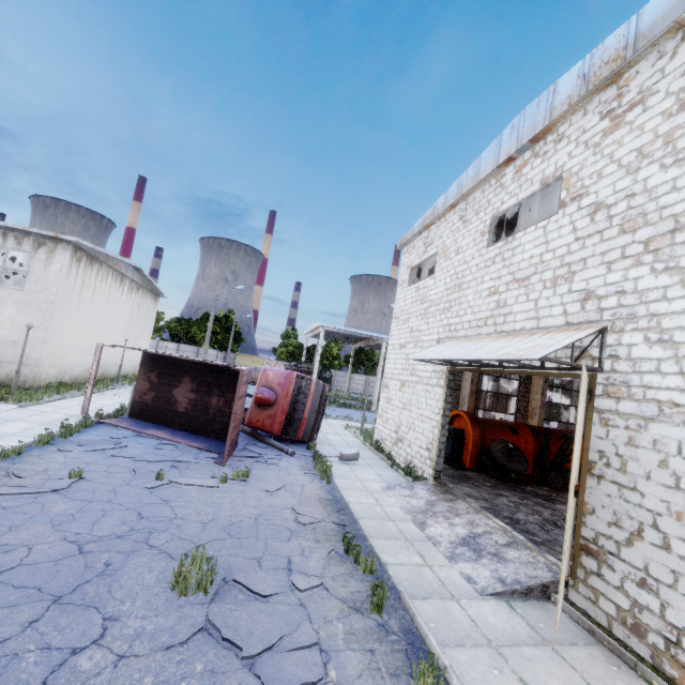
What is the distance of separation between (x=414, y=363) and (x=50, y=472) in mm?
12559

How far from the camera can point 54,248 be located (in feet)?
58.1

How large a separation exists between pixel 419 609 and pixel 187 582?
3.62m

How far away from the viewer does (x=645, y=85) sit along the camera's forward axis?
6992 millimetres

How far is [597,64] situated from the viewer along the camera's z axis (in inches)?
311

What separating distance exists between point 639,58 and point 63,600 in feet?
45.3

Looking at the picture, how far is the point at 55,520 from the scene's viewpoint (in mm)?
6332

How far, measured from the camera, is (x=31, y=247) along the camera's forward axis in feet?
57.4

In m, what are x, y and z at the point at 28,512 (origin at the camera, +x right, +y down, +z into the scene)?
(-5.93, 3.20, 6.46)

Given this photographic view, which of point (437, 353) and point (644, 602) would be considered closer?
point (644, 602)

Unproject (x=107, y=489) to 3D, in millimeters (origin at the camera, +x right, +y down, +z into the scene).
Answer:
(-5447, 3412, 7941)

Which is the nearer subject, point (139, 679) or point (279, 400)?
point (139, 679)

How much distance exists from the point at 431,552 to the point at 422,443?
230 inches

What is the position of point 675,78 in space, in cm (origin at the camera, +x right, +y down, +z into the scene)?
(627, -496, 644)

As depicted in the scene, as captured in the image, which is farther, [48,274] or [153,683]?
[48,274]

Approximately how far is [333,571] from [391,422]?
10600 mm

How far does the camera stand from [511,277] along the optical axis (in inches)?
392

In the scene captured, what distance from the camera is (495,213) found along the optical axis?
11312 millimetres

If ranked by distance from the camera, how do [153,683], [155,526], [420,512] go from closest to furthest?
1. [153,683]
2. [155,526]
3. [420,512]

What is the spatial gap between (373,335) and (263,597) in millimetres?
32264

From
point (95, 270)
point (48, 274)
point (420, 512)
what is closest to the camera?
point (420, 512)

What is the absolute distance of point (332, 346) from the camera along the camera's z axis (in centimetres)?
6650

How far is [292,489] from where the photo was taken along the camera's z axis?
991 centimetres
